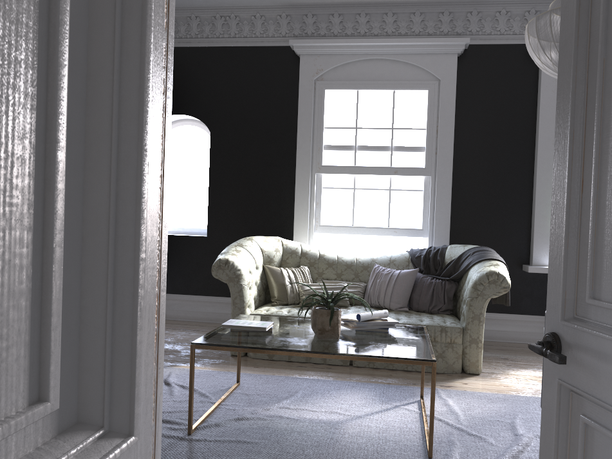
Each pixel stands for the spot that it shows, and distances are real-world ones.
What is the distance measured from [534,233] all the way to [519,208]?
345 millimetres

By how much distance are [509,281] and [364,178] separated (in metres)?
2.38

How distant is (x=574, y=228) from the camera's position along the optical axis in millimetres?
1568

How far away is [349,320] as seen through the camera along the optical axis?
12.8ft

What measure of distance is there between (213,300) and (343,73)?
127 inches

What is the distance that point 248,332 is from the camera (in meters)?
3.79

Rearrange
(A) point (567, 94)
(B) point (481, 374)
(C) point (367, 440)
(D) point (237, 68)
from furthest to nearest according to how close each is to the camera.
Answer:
(D) point (237, 68) → (B) point (481, 374) → (C) point (367, 440) → (A) point (567, 94)

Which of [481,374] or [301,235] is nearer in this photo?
[481,374]

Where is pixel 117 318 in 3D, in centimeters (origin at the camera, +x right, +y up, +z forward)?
(-22, -10, 67)

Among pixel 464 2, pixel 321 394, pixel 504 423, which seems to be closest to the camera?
pixel 504 423

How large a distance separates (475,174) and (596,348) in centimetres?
550

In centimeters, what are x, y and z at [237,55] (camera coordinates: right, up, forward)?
(-85, 217, 713)

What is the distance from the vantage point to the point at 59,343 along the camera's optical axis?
0.58 meters

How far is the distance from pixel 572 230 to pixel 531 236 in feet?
17.5

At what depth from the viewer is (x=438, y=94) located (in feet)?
21.9

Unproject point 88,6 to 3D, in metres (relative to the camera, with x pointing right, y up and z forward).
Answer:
(-0.24, 0.25, 0.63)

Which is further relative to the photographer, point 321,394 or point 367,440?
point 321,394

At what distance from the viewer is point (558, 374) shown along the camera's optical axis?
1.59 metres

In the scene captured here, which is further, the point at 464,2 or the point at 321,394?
the point at 464,2

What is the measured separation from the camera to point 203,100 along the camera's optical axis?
721cm

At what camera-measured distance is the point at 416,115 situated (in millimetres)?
6718

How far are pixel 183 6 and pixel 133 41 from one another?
7.00 m

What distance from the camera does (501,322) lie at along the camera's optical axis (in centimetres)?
664
